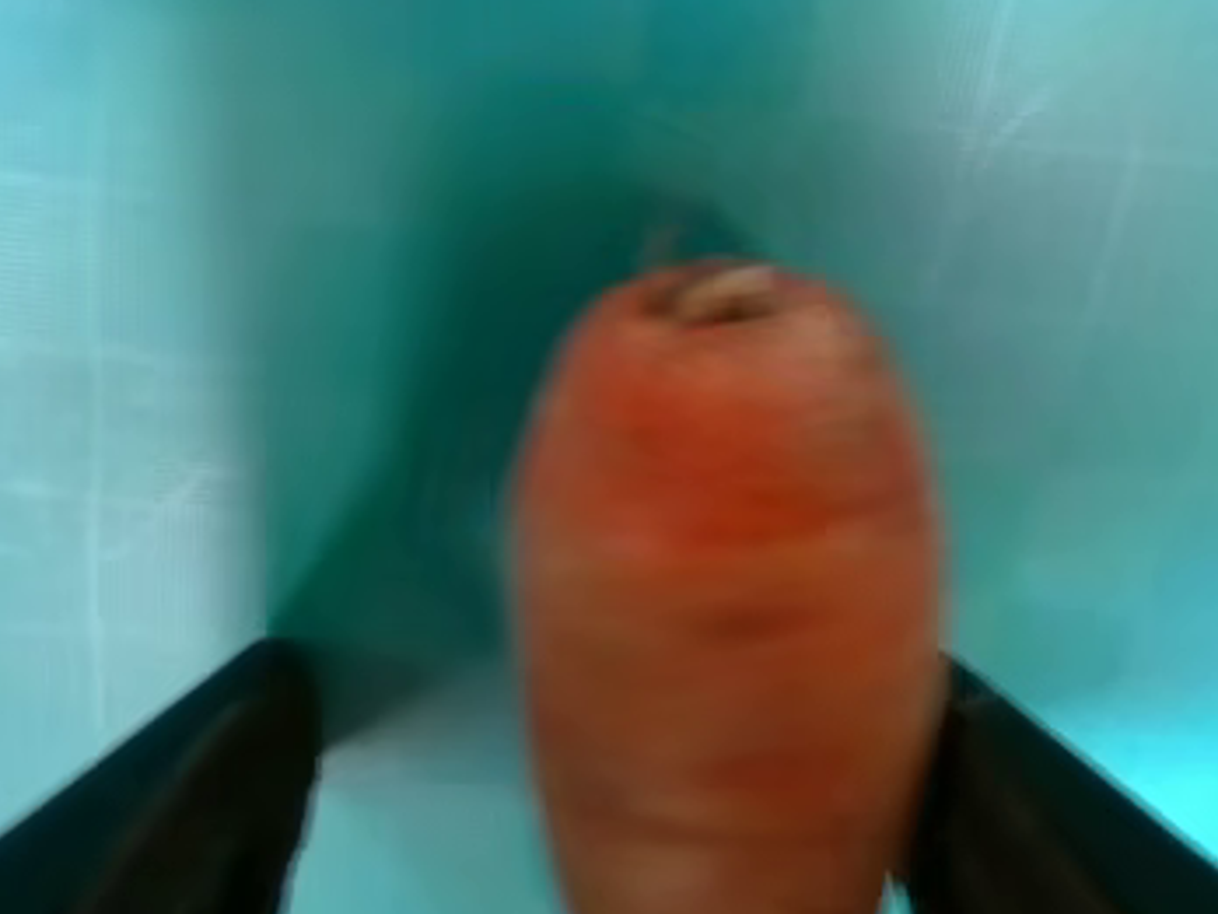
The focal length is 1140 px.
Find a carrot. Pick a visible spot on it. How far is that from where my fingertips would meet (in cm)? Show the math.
Where the fingertips would meet: at (593, 700), depth: about 9.5 cm
Carrot: at (729, 660), depth: about 7.1 cm
Forward = object depth - fingertip depth = 7.1 - 9.5 = -2.4 cm
Right of the fingertips: about 0.9 cm
Down from the fingertips: about -1.1 cm
Straight-line distance = sqrt(forward^2 + right^2 + down^2) = sqrt((-2.4)^2 + 0.9^2 + (-1.1)^2) = 2.8 cm
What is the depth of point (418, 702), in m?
0.095
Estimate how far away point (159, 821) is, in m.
0.065
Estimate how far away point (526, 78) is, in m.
0.080
